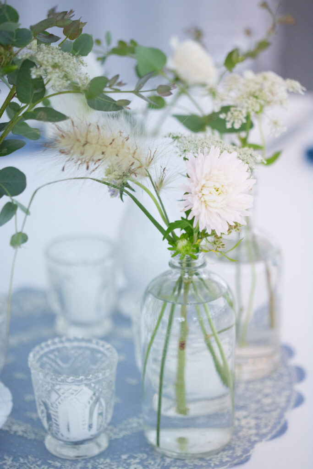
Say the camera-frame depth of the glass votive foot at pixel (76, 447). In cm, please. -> 58.8
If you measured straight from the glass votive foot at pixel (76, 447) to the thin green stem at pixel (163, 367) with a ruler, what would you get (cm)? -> 9.3
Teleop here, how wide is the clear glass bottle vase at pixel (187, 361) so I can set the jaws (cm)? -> 7.0
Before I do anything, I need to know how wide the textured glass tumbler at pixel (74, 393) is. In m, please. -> 0.061
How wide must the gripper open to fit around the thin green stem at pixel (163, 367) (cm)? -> 0.3
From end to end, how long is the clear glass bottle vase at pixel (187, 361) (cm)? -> 15.4
